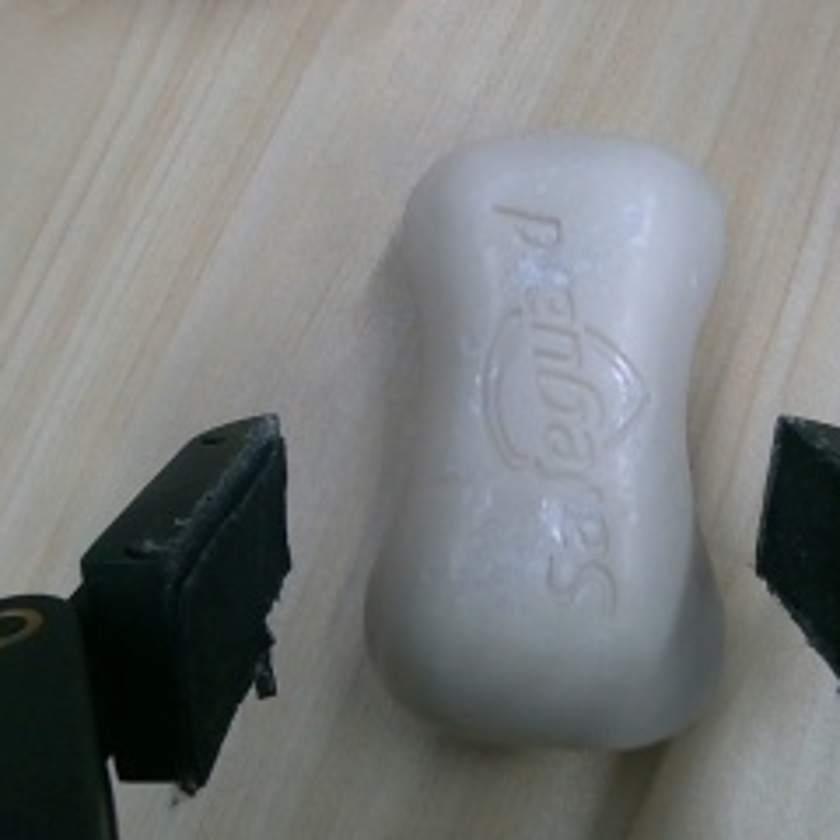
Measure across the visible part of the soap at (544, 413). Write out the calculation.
Actual span ≈ 8.8 cm
Edges: (544, 138), (544, 743)
Span in the image = 743 − 138 = 605 px
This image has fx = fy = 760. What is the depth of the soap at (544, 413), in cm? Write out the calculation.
Distance from the camera = focal length × actual span ÷ span in the image = 760 × 8.8 ÷ 605 = 11.1 cm
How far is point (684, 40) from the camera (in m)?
0.148
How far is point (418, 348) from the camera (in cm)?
14.1
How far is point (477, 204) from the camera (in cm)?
11.3
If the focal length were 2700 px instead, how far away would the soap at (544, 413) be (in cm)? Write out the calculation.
Distance from the camera = focal length × actual span ÷ span in the image = 2700 × 8.8 ÷ 605 = 39.3 cm
